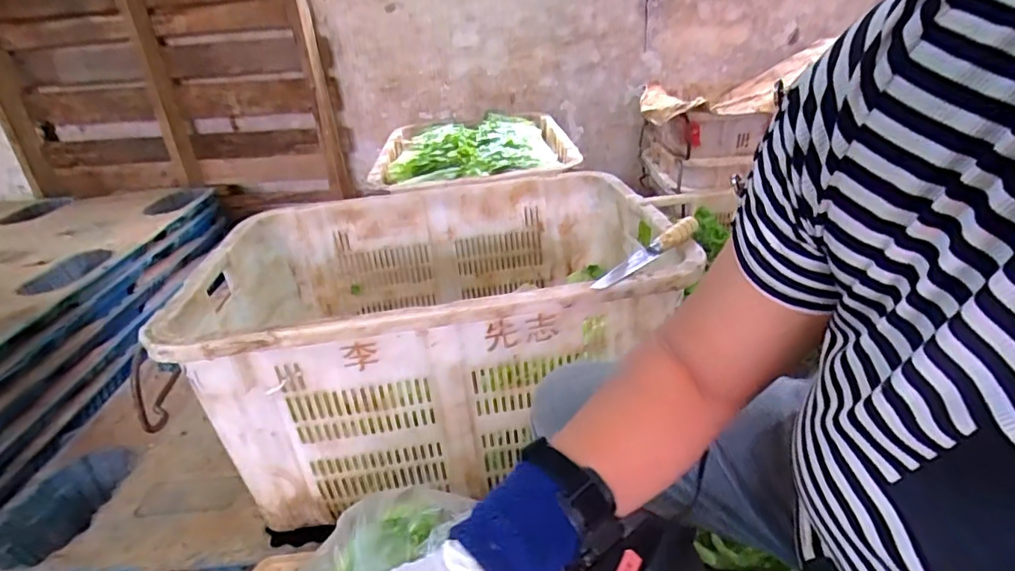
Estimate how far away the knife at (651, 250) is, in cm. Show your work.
Opposite edges: (596, 290), (696, 219)
True size across the line of sight ≈ 15.2 cm
Apparent size = √((696 - 596)² + (290 - 219)²) = 123 px
Focal length ≈ 530 px
Distance = focal length × true size / apparent size = 530 × 15.2 / 123 = 65.5 cm
